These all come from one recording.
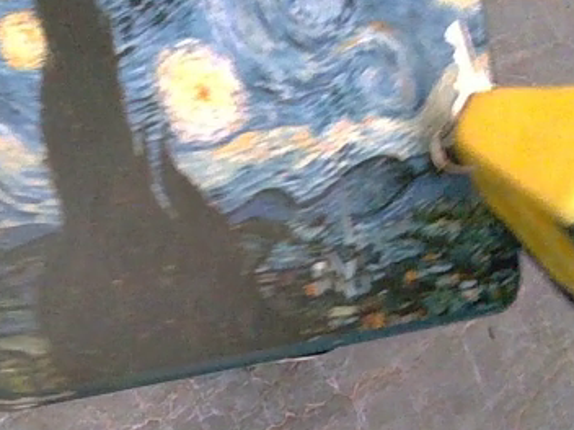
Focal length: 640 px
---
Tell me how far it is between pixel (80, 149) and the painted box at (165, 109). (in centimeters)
2.2 cm
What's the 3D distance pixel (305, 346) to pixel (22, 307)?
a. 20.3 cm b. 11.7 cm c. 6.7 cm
c
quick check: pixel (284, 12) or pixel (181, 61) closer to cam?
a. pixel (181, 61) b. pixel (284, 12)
a
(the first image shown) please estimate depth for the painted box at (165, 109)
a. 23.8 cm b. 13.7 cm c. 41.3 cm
b
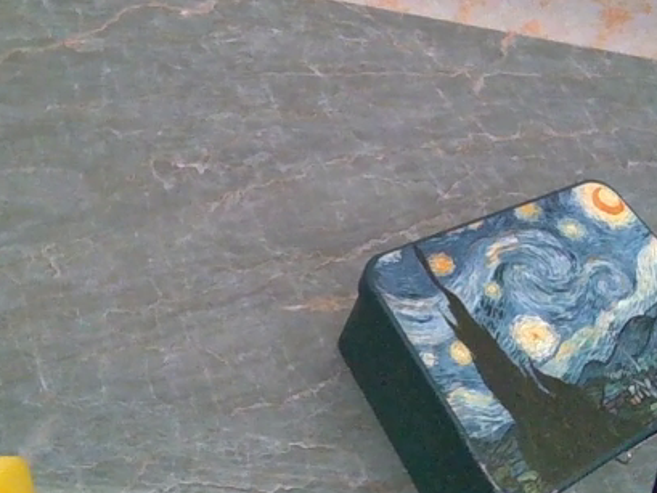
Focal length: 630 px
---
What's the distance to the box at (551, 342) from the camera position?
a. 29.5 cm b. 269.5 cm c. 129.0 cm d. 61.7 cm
a
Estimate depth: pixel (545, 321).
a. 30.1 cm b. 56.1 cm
a
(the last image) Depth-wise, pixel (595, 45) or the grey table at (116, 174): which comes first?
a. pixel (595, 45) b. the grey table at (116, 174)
b
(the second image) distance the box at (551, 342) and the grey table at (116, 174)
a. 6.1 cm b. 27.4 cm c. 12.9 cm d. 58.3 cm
b
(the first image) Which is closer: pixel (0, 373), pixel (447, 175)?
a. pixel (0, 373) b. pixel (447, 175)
a
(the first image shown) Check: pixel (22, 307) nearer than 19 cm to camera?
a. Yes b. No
a
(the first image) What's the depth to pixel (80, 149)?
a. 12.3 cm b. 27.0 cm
a
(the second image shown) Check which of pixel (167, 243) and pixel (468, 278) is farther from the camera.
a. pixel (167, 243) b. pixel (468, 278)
a
